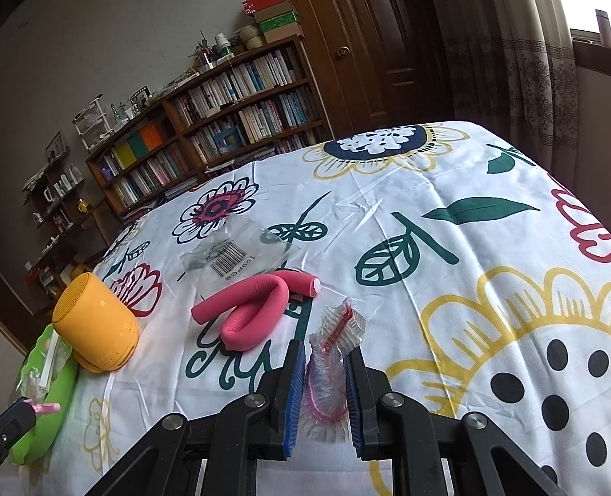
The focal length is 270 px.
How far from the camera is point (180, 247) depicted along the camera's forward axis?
1.090 feet

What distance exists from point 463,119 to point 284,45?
41.69 inches

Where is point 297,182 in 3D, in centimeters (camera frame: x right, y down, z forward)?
(-1.2, -8.5, 35.1)

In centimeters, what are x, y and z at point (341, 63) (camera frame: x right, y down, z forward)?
(18.7, -109.4, 134.0)

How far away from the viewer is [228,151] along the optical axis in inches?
60.17

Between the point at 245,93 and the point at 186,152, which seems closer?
the point at 245,93

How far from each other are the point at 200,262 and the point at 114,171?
1933mm

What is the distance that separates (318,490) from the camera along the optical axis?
0.095m

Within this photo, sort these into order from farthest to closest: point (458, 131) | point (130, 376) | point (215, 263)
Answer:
1. point (458, 131)
2. point (215, 263)
3. point (130, 376)

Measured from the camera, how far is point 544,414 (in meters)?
0.077

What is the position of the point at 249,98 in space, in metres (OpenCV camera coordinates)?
(-0.315, -0.826, 1.324)

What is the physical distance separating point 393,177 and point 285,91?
133.0cm

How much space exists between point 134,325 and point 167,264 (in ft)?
0.340

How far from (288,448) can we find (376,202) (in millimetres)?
233

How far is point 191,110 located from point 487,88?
5.268ft

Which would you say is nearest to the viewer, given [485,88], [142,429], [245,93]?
[142,429]

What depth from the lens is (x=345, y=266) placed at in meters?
0.206

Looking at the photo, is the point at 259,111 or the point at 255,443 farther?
the point at 259,111

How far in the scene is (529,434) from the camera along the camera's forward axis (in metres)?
0.074

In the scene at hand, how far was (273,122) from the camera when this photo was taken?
1434mm

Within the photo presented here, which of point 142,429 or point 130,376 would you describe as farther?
point 130,376

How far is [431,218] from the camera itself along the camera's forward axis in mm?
214

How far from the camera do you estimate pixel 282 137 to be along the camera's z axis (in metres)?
1.453
